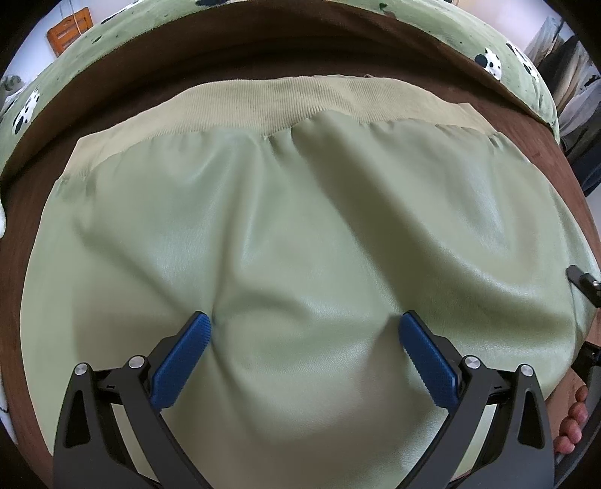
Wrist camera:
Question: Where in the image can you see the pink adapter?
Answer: I'd need a view that shows the pink adapter, and this one doesn't.

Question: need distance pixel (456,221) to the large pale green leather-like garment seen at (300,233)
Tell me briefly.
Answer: ~10.1cm

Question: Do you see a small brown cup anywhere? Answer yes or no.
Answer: no

